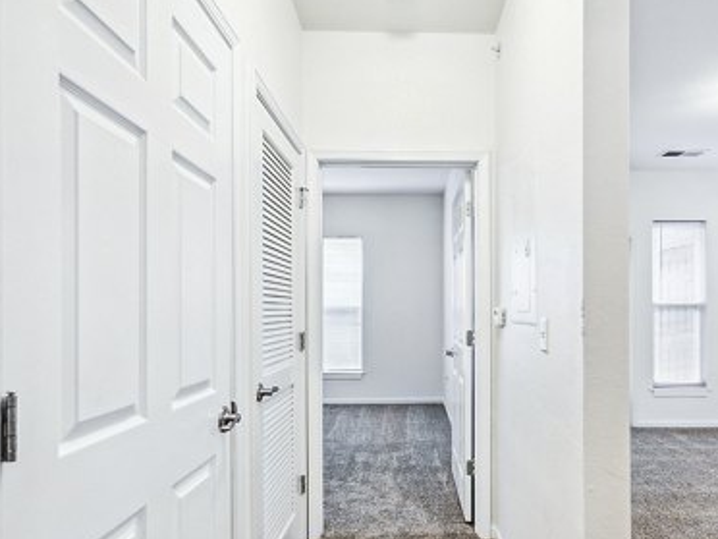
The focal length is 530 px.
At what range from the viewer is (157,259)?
119 centimetres

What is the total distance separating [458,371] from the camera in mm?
3343

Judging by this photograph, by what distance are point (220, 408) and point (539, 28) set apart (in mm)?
1612

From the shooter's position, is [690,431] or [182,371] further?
[690,431]

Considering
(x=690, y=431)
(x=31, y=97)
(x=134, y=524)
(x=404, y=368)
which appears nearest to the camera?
(x=31, y=97)

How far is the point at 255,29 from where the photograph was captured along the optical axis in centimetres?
199

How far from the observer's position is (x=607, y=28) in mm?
1304

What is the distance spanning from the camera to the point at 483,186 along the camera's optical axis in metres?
2.71

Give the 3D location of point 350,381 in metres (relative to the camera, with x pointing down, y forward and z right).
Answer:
(1.41, 6.54, -0.08)

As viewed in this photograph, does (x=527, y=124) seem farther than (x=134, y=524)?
Yes

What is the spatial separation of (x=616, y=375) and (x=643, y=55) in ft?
8.05

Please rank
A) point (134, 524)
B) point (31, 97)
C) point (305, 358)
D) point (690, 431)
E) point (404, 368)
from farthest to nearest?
point (404, 368)
point (690, 431)
point (305, 358)
point (134, 524)
point (31, 97)

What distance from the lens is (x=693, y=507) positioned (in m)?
2.94

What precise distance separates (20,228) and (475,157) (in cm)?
228

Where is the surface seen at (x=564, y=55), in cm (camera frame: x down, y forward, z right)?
(-60, 150, 59)

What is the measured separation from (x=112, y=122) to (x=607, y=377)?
121 centimetres

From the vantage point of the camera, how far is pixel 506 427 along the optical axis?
94.3 inches

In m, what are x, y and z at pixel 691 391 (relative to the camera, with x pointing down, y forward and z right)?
(1.24, 4.95, 3.40)

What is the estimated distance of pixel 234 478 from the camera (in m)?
1.62

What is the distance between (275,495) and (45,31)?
185 centimetres

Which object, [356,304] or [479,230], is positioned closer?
[479,230]

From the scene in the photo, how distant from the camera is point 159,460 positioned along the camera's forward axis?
116cm

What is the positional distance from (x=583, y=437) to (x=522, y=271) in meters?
0.90
